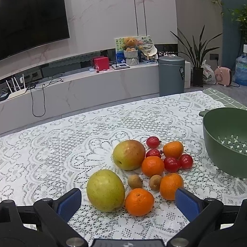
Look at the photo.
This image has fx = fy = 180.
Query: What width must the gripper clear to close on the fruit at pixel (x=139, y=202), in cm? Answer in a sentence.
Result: The span of the fruit at pixel (x=139, y=202) from edge to edge is 4.8 centimeters.
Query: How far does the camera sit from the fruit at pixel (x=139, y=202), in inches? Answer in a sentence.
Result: The z-distance from the camera to the fruit at pixel (x=139, y=202) is 10.6 inches.
